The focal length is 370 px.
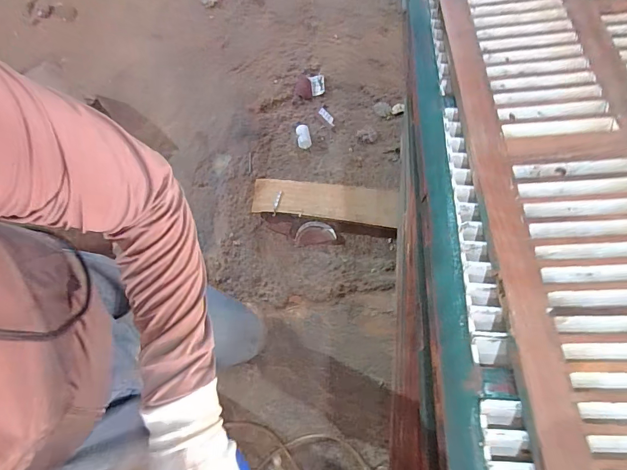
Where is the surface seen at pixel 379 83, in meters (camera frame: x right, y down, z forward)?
(0.292, -0.674, 1.650)

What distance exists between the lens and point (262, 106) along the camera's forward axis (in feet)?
5.075

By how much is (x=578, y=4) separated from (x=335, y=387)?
1232 mm

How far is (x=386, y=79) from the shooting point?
165.3 centimetres

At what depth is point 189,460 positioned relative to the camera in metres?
0.306

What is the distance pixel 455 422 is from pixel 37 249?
598 millimetres

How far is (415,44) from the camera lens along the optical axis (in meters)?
0.913

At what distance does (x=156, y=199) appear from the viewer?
12.34 inches

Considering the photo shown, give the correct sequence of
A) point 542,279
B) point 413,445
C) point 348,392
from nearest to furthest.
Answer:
point 542,279, point 413,445, point 348,392

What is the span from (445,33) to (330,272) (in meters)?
0.812

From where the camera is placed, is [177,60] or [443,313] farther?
[177,60]

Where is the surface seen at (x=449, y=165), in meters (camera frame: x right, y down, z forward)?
(0.278, -0.143, 0.762)

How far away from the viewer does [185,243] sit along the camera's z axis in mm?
341

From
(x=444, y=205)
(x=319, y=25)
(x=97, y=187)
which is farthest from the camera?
(x=319, y=25)

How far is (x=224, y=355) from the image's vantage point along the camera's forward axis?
0.703 m

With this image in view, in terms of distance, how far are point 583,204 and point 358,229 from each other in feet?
2.595

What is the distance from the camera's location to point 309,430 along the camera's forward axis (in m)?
1.158

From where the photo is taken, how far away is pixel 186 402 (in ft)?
1.039

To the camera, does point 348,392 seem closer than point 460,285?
No

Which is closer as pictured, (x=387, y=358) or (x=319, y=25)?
(x=387, y=358)

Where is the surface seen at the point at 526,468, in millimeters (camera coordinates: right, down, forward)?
(304, 333, 529)

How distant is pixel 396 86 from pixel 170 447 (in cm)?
161.8

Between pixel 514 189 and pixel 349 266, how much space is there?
755 mm
